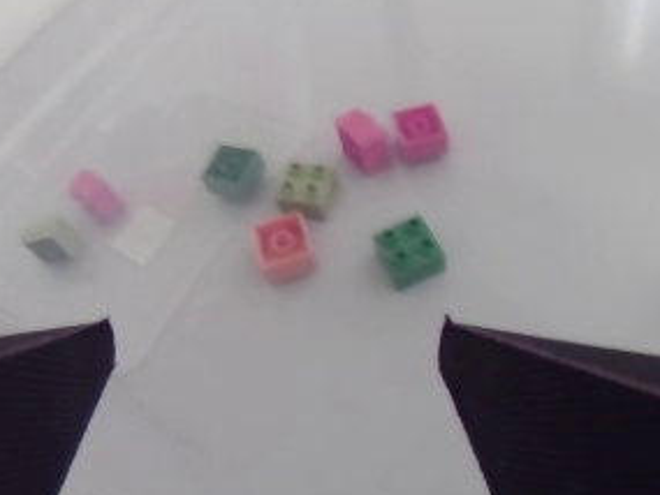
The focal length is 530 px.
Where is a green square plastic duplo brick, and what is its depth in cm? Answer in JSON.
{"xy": [406, 246], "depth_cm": 28.8}
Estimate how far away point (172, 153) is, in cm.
27.6
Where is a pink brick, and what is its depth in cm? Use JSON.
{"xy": [360, 133], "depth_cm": 33.5}
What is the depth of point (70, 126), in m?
0.191
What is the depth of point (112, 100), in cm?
20.8
